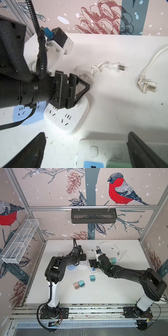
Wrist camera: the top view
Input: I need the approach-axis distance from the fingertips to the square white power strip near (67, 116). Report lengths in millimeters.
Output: The square white power strip near (67, 116) is 101 millimeters ahead.
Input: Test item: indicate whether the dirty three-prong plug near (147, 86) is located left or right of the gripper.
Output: Right, as far as I can tell.
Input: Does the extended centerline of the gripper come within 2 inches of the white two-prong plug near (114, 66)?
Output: No
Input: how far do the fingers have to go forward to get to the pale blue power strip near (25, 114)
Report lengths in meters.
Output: That'd be 0.123 meters.
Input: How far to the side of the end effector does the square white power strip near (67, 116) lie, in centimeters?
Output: Something like 4.2 centimeters to the left.
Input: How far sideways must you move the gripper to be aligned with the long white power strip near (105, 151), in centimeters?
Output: Approximately 3.5 centimeters to the right.
